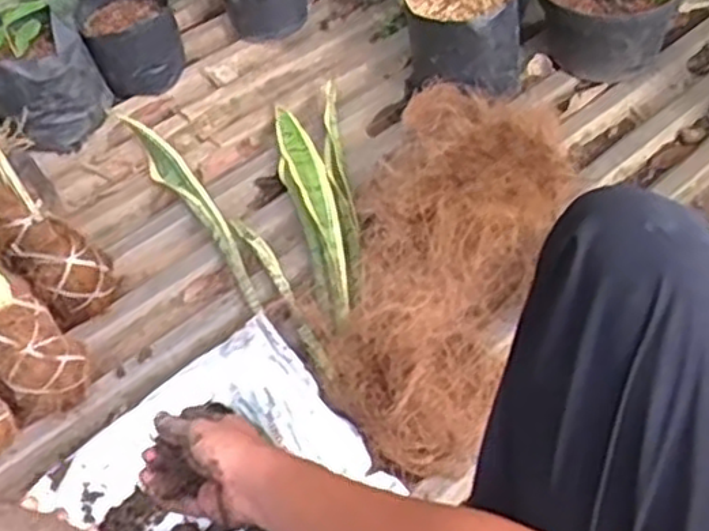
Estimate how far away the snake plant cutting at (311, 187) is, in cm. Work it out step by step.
Edges: (298, 119), (331, 319)
Physical size ≈ 25.9 cm
Apparent size = sqrt((331 - 298)^2 + (319 - 119)^2) = 203 px
Focal length ≈ 830 px
Depth = focal length * physical size / apparent size = 830 * 25.9 / 203 = 105.9 cm
